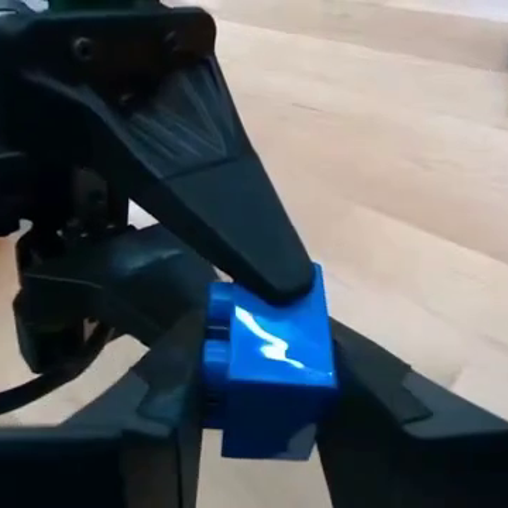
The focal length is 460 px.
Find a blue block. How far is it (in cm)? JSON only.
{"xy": [270, 370], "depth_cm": 7.9}
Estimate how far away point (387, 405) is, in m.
0.062
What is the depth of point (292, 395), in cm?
7.9
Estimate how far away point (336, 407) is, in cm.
8.1
